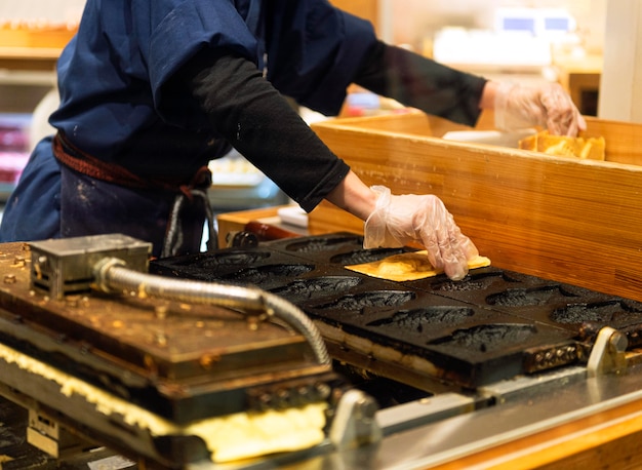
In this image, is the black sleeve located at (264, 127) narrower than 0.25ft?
No

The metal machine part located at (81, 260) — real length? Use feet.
~0.4ft

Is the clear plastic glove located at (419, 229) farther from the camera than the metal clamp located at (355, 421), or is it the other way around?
The clear plastic glove

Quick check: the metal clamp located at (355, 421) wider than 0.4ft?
No

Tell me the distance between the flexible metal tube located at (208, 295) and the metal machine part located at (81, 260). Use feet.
~0.6ft

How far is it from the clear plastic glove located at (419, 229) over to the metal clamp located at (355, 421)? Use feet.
~1.9ft

